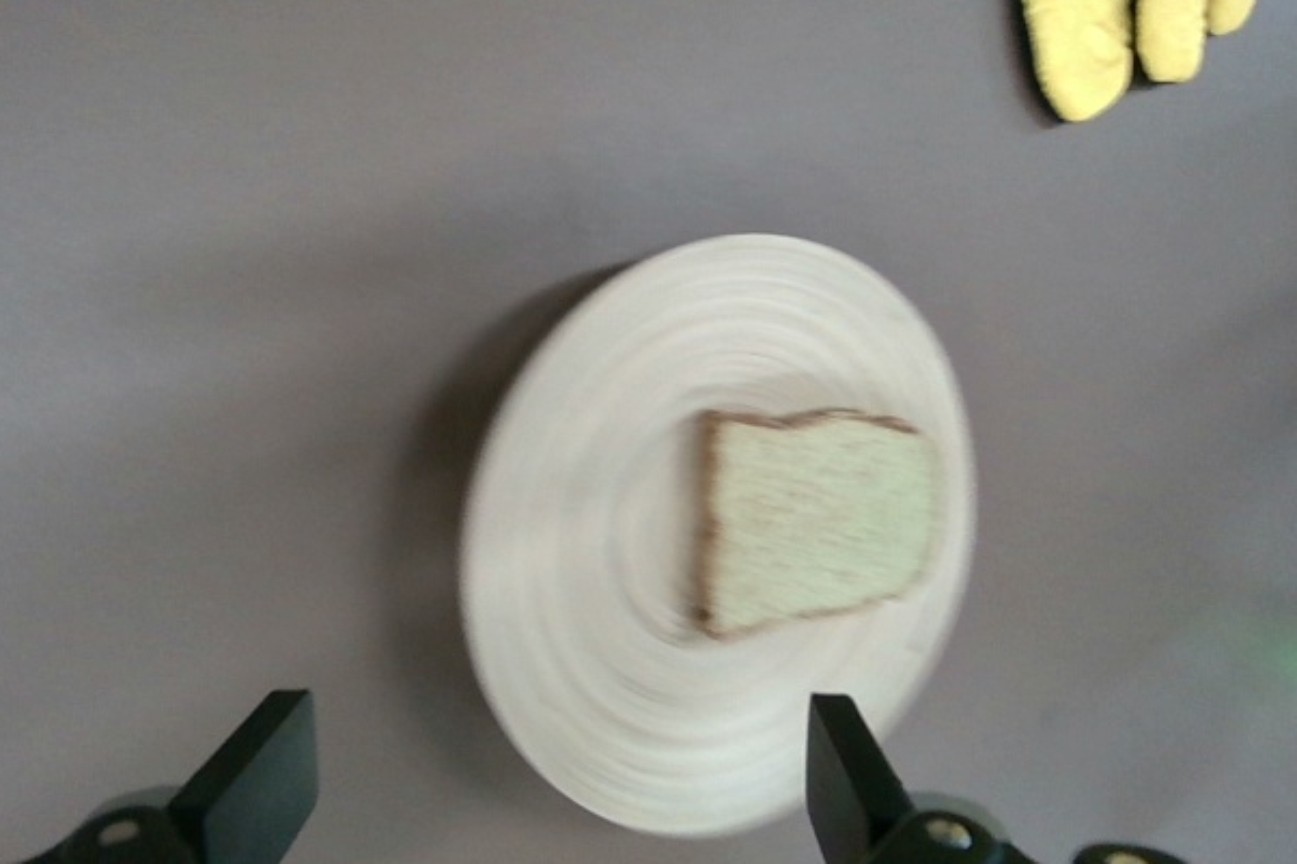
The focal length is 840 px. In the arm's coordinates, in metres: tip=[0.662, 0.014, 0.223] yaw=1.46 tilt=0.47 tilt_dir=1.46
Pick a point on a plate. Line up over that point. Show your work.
Plate: at (589, 572)
Spot straight below the gripper: (357, 532)
Gap right in the image ≈ 0.106 m
Gap up in the image ≈ -0.029 m
Image right, in the arm's axes = (cos(yaw), sin(yaw)) = (cos(1.46), sin(1.46)) = (0.111, 0.994)
Image up, in the arm's axes = (-sin(yaw), cos(yaw)) = (-0.994, 0.111)
Move = gap right × image right + gap up × image up = 0.106 × (0.111, 0.994) + (-0.029) × (-0.994, 0.111) = (0.041, 0.102) m
Goal = tip + move = (0.662, 0.014) + (0.041, 0.102) = (0.703, 0.116) m
Distance to move = √(0.041² + 0.102²) = 0.110 m
Lined up before moving (within 0.02 m)? 0.110 ≥ 0.02, so no
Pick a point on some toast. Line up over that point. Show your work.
Toast: at (821, 522)
Spot straight below the gripper: (357, 532)
Gap right in the image ≈ 0.235 m
Gap up in the image ≈ -0.016 m
Image right, in the arm's axes = (cos(yaw), sin(yaw)) = (cos(1.46), sin(1.46)) = (0.111, 0.994)
Image up, in the arm's axes = (-sin(yaw), cos(yaw)) = (-0.994, 0.111)
Move = gap right × image right + gap up × image up = 0.235 × (0.111, 0.994) + (-0.016) × (-0.994, 0.111) = (0.042, 0.232) m
Goal = tip + move = (0.662, 0.014) + (0.042, 0.232) = (0.704, 0.246) m
Distance to move = √(0.042² + 0.232²) = 0.236 m
Lined up before moving (within 0.02 m)? 0.236 ≥ 0.02, so no
